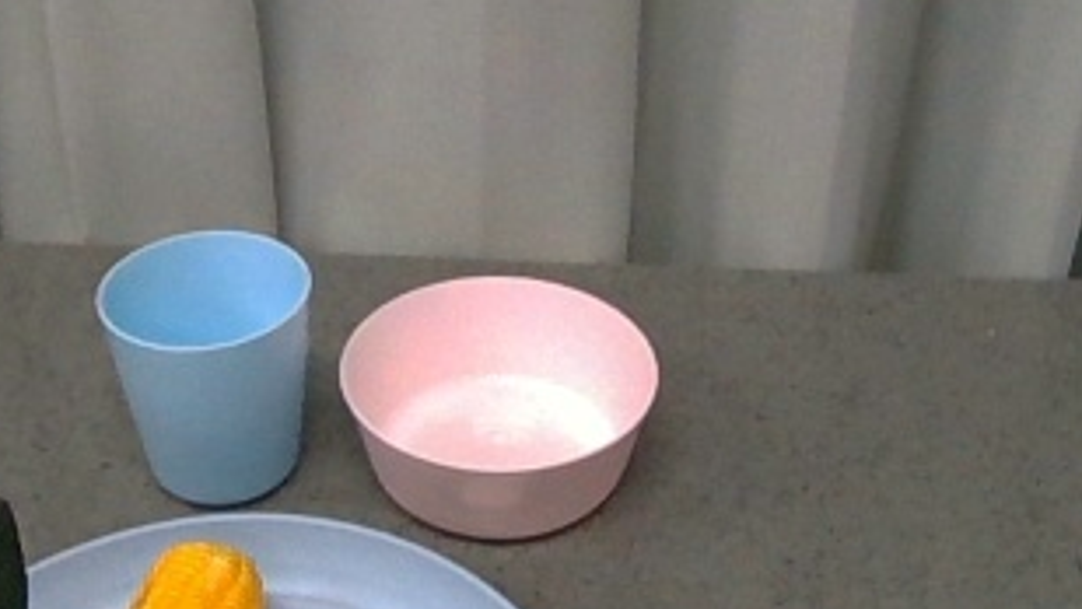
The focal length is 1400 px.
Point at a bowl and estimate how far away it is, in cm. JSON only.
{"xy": [495, 390], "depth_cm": 58.1}
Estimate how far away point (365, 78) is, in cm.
64.5
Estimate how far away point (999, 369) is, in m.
0.60
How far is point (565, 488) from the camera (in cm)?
49.5
